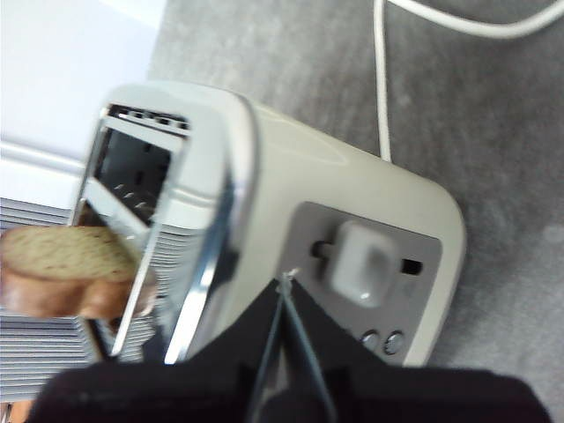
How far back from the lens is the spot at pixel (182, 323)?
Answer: 0.144 m
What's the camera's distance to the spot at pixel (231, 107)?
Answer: 0.157 m
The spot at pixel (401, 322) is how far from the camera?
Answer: 0.212 m
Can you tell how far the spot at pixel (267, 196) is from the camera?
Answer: 0.147 m
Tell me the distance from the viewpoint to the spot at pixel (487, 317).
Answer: 0.239 m
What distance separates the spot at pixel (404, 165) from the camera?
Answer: 0.307 m
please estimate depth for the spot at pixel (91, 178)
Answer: 0.293 m
